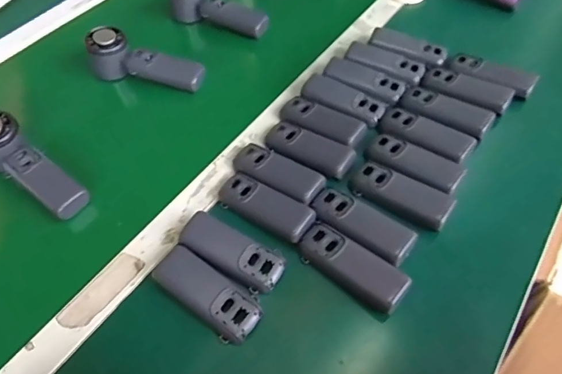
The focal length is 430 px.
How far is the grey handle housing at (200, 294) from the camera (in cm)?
39.7
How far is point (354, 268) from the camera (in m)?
0.40
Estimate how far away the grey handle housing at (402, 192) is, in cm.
45.1
